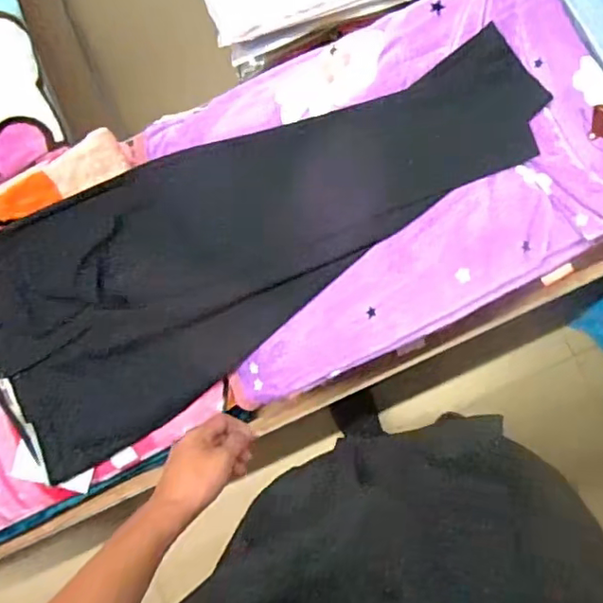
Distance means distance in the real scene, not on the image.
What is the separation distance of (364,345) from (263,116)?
0.40m

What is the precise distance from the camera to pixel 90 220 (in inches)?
39.15

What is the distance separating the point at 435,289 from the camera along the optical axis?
2.797 feet

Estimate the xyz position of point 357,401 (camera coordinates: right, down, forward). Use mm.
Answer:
(153, 248, 1509)

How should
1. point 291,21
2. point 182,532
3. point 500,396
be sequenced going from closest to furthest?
point 182,532
point 291,21
point 500,396

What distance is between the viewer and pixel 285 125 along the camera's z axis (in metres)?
0.90

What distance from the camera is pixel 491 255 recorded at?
83.8cm

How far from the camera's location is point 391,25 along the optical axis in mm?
886

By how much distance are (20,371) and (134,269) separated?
245 mm

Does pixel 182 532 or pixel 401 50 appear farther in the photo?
pixel 401 50

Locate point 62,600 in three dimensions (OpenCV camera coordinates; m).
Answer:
(-0.195, 0.244, 0.525)

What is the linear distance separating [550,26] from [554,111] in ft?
0.46

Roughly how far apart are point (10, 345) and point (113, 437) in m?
0.23

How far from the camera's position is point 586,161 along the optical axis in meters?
0.82

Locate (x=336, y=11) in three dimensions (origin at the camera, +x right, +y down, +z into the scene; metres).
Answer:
(0.064, -0.505, 0.952)

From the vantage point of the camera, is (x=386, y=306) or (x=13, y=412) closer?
(x=386, y=306)

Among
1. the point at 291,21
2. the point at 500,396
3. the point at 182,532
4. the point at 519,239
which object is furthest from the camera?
the point at 500,396

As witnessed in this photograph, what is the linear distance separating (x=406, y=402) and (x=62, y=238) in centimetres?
92.8

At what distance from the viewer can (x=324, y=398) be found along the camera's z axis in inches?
40.90

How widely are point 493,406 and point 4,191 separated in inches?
48.88

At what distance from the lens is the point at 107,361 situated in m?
0.99

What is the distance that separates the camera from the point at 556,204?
815mm
